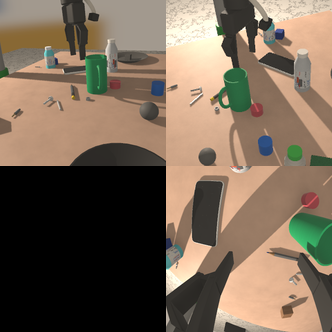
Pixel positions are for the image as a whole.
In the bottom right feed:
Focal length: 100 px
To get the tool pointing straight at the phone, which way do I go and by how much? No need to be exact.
Move 13 centimetres left and 6 centimetres up to align with the phone.

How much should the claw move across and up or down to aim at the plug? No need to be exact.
Shift 11 centimetres right and 23 centimetres down.

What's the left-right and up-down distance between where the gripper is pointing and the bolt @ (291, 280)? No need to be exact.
Roughly 8 centimetres right and 13 centimetres down.

